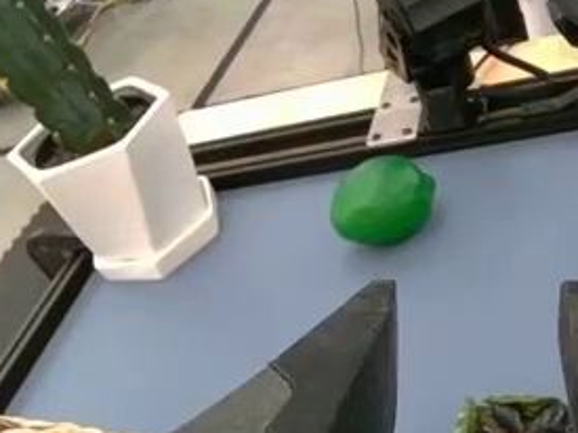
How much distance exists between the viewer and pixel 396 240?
0.54 metres

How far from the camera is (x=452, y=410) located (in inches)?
16.28

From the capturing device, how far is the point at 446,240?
52.9 centimetres

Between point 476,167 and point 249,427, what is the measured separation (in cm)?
54.9

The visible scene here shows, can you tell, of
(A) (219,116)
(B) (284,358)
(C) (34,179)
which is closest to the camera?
(B) (284,358)

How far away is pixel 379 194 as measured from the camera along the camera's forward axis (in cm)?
53.0

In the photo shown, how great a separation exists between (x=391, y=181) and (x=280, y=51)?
268.2 centimetres

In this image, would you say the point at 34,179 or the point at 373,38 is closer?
the point at 34,179

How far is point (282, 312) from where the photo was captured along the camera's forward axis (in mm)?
548

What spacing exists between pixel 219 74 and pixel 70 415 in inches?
107.68

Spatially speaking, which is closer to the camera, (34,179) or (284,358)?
(284,358)

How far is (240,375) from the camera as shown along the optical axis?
51.7cm

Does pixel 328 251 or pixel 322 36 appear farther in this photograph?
pixel 322 36

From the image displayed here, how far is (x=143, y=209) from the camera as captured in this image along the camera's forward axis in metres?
0.61

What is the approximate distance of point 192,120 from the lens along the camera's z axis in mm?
873

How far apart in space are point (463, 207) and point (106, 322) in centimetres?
32.9

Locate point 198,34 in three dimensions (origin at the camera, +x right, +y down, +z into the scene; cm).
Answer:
(-44.9, -94.8, 366.7)

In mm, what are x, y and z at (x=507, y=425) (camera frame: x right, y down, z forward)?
(117, 113, 353)

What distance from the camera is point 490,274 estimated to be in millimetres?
483

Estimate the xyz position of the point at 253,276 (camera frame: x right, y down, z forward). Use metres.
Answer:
(-0.027, 0.051, 0.599)

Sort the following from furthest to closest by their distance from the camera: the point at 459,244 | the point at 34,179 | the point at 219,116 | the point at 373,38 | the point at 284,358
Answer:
the point at 373,38, the point at 219,116, the point at 34,179, the point at 459,244, the point at 284,358

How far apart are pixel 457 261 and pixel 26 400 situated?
37.0 centimetres

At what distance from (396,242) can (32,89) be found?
12.22 inches
